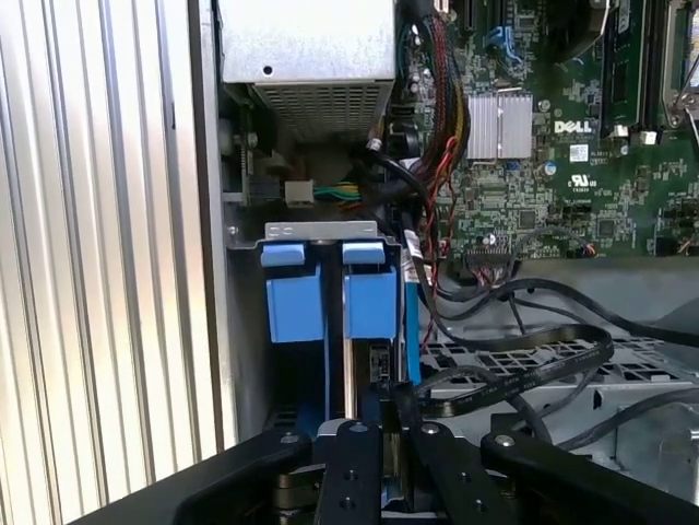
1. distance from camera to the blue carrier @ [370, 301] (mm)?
About 175 millimeters.
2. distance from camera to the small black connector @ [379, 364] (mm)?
About 184 millimeters.
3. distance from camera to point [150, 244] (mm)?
About 321 millimeters.
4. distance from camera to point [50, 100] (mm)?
About 306 millimeters.
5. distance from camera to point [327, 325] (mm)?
About 187 millimeters.
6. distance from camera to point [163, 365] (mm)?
About 332 millimeters.
